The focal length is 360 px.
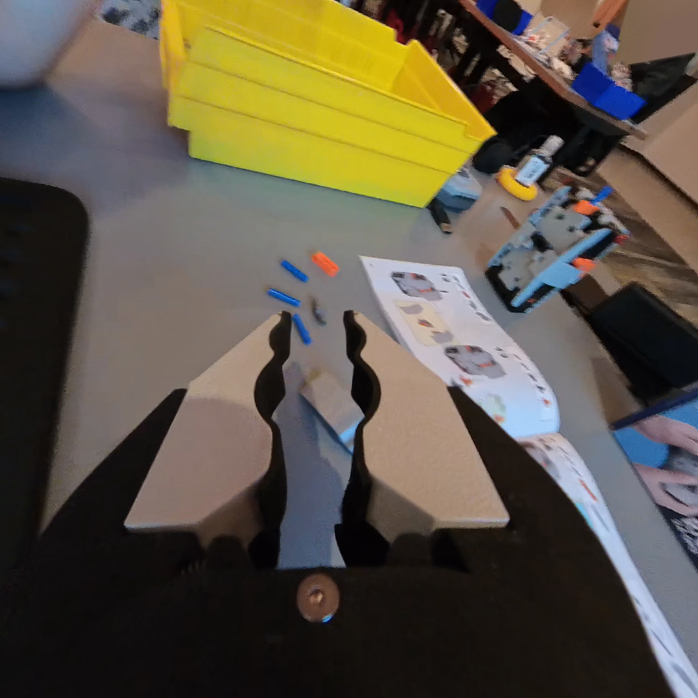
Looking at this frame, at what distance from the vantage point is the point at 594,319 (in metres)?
0.455

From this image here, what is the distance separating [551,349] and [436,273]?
14.3 centimetres

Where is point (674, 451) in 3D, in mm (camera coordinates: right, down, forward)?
(255, 81, 307)

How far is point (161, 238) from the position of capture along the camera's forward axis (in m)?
0.244

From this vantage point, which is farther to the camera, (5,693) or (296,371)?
(296,371)

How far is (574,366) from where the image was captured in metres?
0.388

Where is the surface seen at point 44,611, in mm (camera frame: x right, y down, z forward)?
(-44, 38, 49)

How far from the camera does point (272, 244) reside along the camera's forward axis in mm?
290

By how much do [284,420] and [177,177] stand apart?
223 mm

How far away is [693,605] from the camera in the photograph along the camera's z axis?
273 millimetres

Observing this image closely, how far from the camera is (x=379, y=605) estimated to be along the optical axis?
1.97 inches

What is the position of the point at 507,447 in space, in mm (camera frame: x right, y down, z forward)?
(33, 21, 80)

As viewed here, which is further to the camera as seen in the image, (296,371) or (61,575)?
(296,371)

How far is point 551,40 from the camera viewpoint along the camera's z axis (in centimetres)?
200.1

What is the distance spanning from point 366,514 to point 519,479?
3.1cm

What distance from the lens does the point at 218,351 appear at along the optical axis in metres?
0.216

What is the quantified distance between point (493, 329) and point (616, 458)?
0.149m

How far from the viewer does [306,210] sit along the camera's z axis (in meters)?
0.337

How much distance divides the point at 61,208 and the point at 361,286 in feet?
0.696

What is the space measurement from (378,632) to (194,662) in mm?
23
